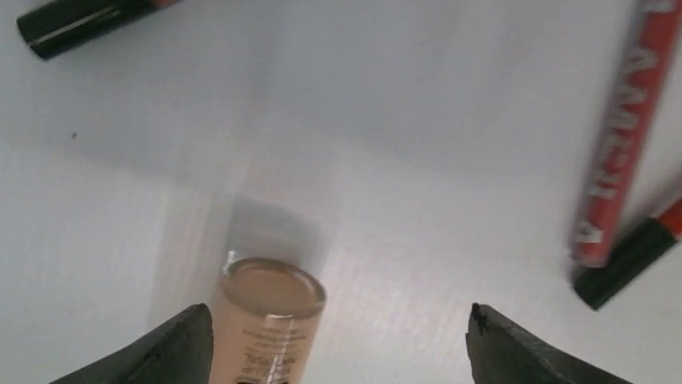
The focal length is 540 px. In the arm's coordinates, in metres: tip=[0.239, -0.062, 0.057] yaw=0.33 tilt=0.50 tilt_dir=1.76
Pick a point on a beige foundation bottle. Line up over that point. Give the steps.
Beige foundation bottle: pixel (266, 339)
Spot straight below the gripper: (329, 250)
Error right in the image ≈ -0.022 m
Error up in the image ≈ -0.016 m
Image right, in the arm's axes = (cos(yaw), sin(yaw)) = (cos(0.33), sin(0.33)) = (0.946, 0.324)
Image up, in the arm's axes = (-sin(yaw), cos(yaw)) = (-0.324, 0.946)
Move = error right · image right + error up · image up = -0.022 · (0.946, 0.324) + (-0.016) · (-0.324, 0.946) = (-0.016, -0.022) m
New position = tip + move = (0.239, -0.062) + (-0.016, -0.022) = (0.223, -0.084) m
Distance to move = √((-0.016)² + (-0.022)²) = 0.027 m
Lined up before moving (within 0.02 m)? 0.027 ≥ 0.02, so no
